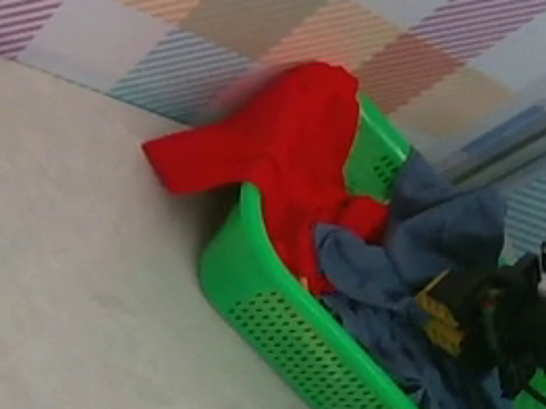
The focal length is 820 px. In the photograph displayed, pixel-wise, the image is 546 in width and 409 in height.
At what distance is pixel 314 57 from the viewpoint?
2.271ft

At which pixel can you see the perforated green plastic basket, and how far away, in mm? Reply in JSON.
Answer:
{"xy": [331, 383], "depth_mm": 597}

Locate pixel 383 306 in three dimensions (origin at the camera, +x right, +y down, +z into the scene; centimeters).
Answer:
(9.0, 8.6, 69.6)

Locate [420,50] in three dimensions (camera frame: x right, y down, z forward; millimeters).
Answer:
(121, -128, 721)

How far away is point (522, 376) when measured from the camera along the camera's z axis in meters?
0.660

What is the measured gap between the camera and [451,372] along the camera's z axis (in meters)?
0.697

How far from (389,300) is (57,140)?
309 mm

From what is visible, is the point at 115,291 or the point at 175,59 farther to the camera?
the point at 175,59

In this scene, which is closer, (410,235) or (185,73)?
(185,73)

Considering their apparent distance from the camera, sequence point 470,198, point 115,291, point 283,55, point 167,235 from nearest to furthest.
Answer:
point 115,291, point 167,235, point 283,55, point 470,198

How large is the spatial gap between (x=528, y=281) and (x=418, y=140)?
0.235m

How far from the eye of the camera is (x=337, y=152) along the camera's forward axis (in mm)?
713

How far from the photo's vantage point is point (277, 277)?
1.769 ft

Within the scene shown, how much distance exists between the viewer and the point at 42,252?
0.524m

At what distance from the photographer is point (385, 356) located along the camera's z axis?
0.674m

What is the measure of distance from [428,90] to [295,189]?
7.51 inches

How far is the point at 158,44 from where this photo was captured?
629 millimetres

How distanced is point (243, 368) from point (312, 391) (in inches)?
2.17
